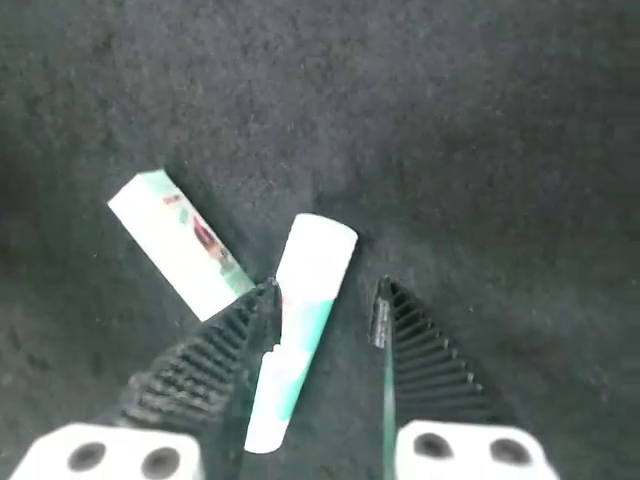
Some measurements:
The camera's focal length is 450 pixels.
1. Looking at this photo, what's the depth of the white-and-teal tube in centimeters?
approximately 14.1 cm
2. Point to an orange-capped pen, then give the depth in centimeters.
no orange-capped pen visible
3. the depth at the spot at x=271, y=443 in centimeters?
approximately 14.8 cm
